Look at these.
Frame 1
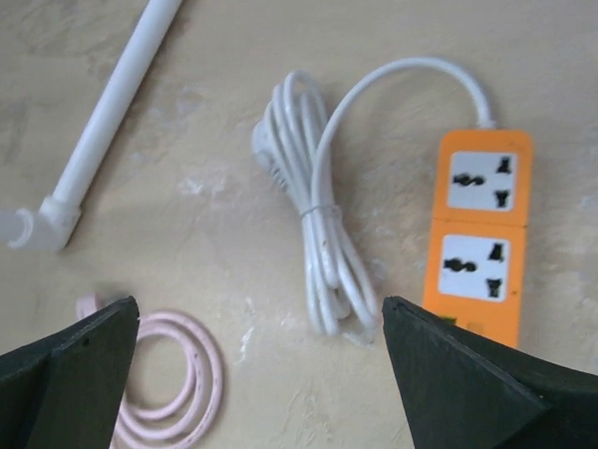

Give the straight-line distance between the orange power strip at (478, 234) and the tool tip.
154 mm.

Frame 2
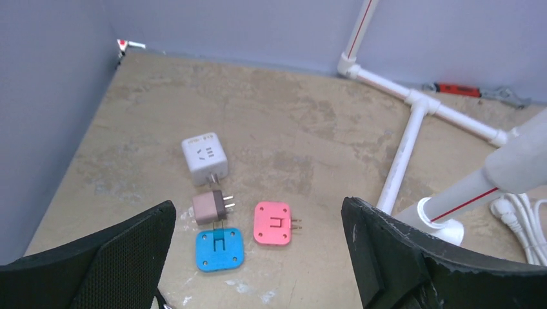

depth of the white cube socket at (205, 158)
408 mm.

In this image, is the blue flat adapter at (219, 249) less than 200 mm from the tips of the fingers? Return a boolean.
False

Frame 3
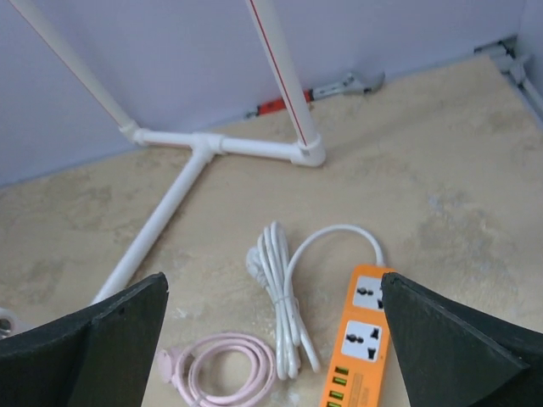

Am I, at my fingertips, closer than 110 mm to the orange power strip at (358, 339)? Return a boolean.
False

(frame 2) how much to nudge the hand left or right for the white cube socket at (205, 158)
Left: 98 mm.

